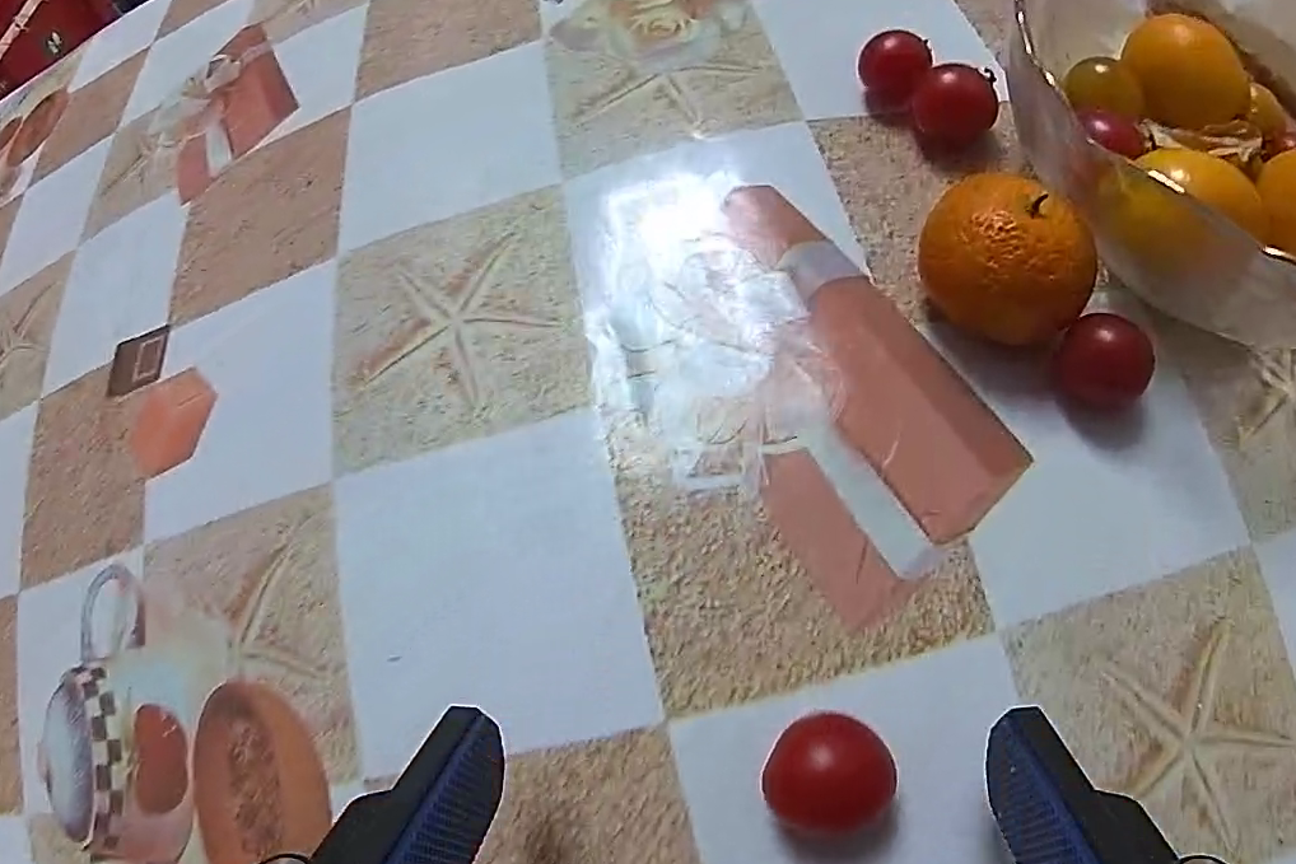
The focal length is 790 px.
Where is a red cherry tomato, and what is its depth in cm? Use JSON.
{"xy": [829, 774], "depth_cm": 12.0}
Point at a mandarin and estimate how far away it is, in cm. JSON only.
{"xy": [1007, 258], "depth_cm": 13.8}
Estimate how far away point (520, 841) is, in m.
0.134
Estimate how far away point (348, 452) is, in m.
0.162
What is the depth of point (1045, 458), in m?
0.152
